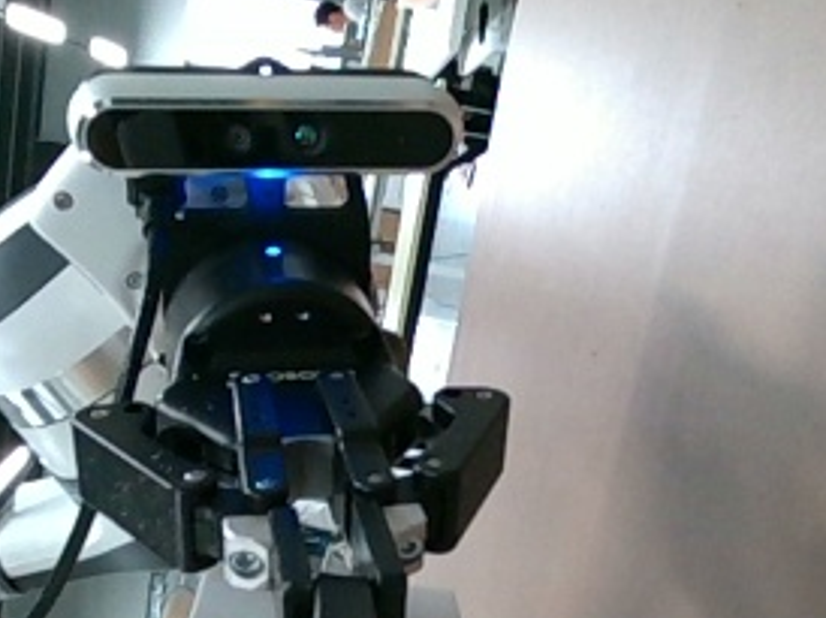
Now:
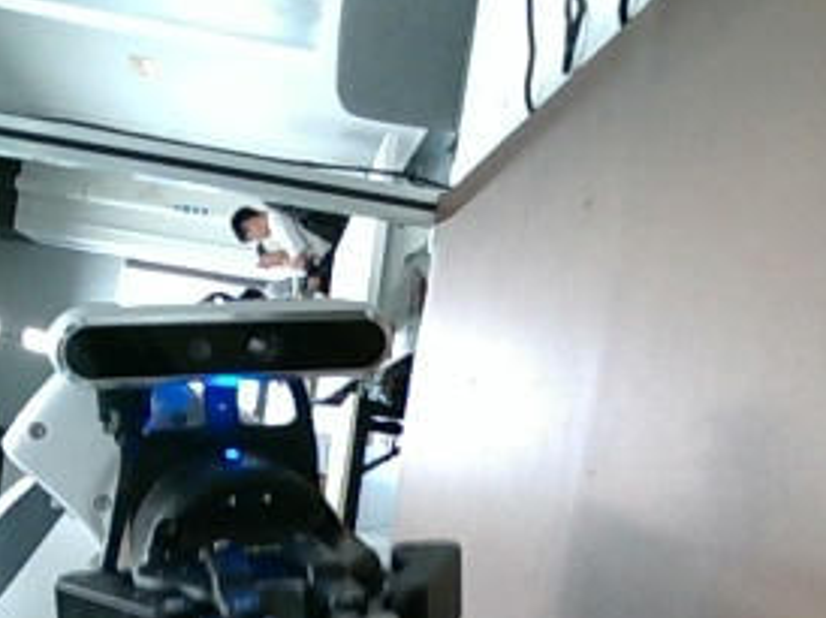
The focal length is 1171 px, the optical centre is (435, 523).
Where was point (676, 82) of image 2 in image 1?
out of view
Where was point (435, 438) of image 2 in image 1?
[538, 73]
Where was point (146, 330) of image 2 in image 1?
moved
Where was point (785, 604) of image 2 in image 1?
out of view
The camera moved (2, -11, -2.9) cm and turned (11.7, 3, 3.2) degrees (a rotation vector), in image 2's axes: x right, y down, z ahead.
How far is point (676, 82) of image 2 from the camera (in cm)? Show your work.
Same point in image 1: out of view, so can't triangulate
Estimated depth ≈ 58.1 cm
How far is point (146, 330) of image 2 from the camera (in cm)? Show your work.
Same point in image 1: it moved, so can't triangulate
Estimated depth ≈ 36.0 cm
